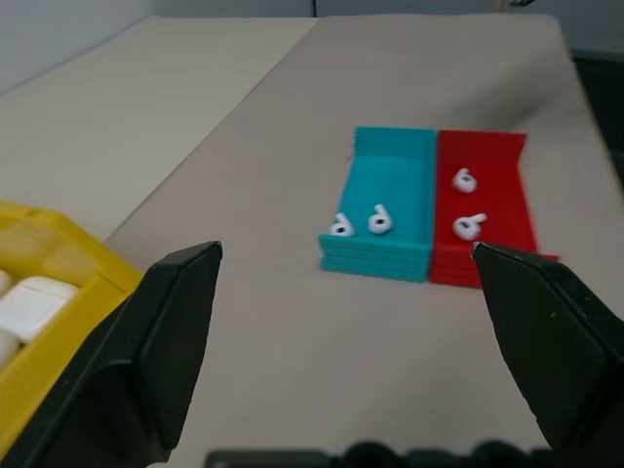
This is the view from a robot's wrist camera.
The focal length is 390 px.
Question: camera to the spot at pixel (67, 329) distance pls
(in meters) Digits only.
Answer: 0.207

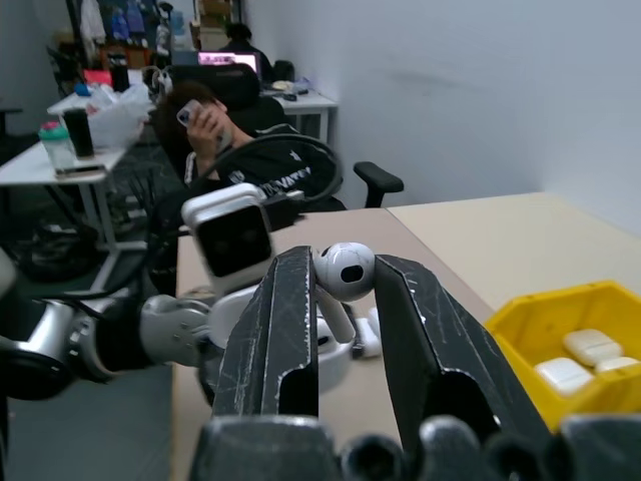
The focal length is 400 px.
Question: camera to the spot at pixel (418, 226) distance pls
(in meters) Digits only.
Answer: 0.715

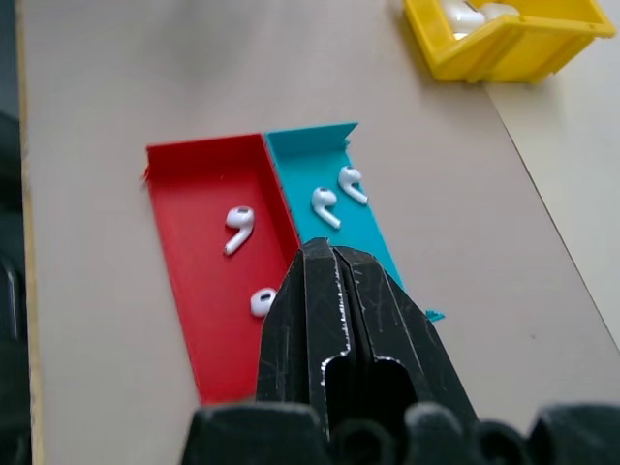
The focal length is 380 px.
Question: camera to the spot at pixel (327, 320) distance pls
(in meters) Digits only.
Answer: 0.063

